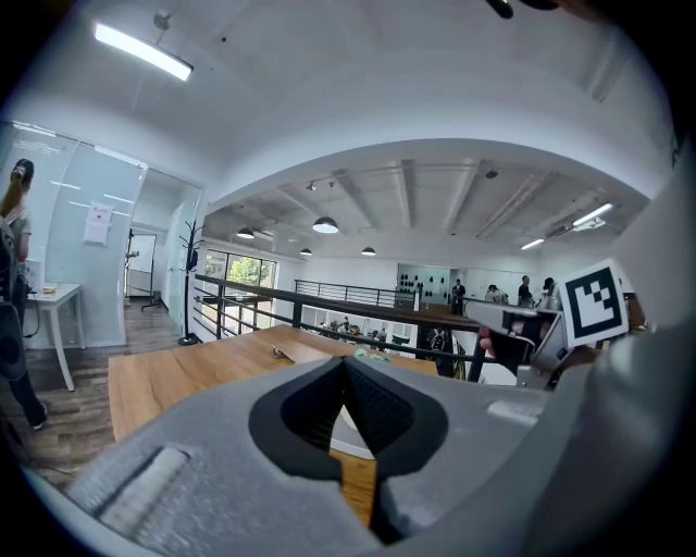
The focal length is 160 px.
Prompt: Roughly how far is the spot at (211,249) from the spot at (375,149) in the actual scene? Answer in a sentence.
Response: Taking depth into account, the spot at (211,249) and the spot at (375,149) are 647 centimetres apart.

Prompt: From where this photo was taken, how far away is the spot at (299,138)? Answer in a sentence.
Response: Relative to the camera, the spot at (299,138) sits at a depth of 146 centimetres.

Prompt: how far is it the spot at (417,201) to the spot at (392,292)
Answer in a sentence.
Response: In the real scene, the spot at (417,201) and the spot at (392,292) are separated by 368 centimetres, point to point.

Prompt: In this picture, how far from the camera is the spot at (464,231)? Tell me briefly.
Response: The depth of the spot at (464,231) is 544 centimetres.

